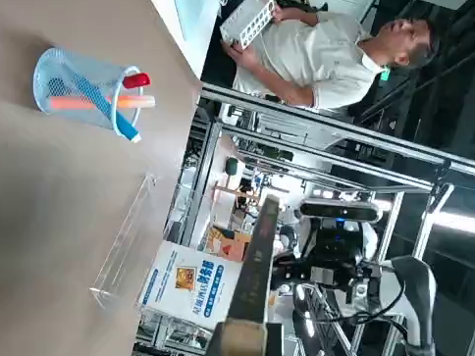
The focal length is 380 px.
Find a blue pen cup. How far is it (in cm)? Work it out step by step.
Location: (78, 86)
Edge pixels: (83, 122), (97, 61)
Size in the image = sqrt((97 - 83)**2 + (122 - 61)**2) = 63 px
True size ~ 7.9 cm
Depth = focal length * true size / size in the image = 380 * 7.9 / 63 = 47.7 cm
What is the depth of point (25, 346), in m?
0.585
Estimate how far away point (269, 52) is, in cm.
162.7
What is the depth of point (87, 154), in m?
0.622
